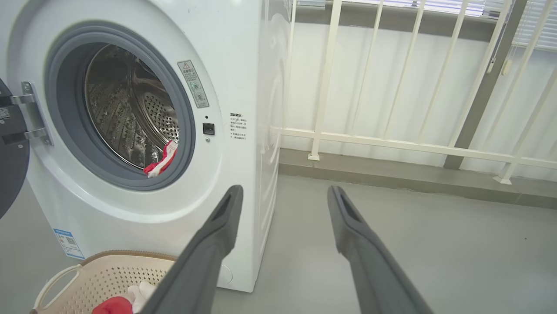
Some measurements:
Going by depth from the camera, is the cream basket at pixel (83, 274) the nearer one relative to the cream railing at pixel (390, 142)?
yes
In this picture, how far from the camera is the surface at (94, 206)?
approximately 513 millimetres
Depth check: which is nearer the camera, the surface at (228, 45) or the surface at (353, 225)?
the surface at (353, 225)
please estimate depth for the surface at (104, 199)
approximately 521 millimetres
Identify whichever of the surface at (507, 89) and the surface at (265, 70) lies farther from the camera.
the surface at (507, 89)
